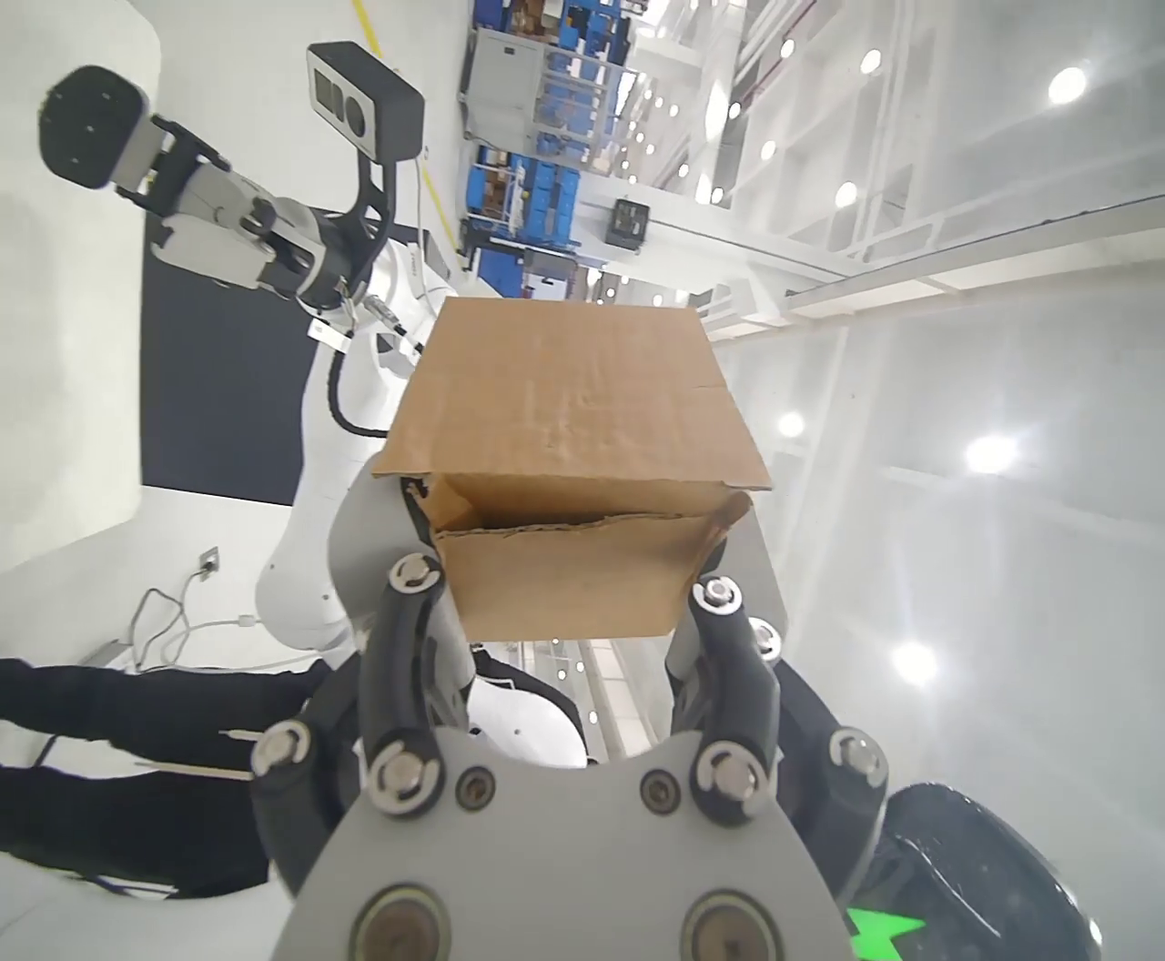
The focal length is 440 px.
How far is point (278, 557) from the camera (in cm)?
42.2
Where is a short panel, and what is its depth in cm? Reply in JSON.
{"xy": [569, 582], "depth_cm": 11.6}
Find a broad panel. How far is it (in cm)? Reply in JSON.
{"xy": [564, 400], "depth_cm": 10.8}
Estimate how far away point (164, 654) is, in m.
1.581
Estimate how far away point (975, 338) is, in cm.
430.0
